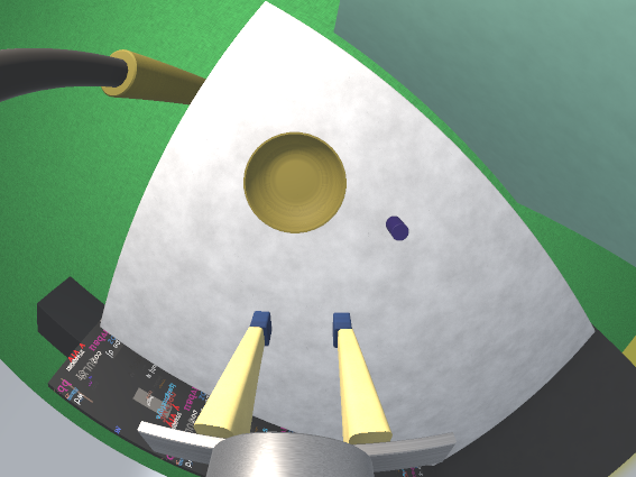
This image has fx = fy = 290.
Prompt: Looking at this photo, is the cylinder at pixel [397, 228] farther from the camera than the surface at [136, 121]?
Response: no

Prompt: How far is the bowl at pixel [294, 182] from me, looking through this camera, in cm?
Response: 47.5 cm

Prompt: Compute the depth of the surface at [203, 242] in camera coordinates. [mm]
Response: 517 mm

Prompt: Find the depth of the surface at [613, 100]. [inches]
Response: 11.6 in

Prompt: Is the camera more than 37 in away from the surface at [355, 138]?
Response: no

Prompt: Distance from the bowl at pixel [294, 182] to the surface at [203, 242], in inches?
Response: 8.1 in

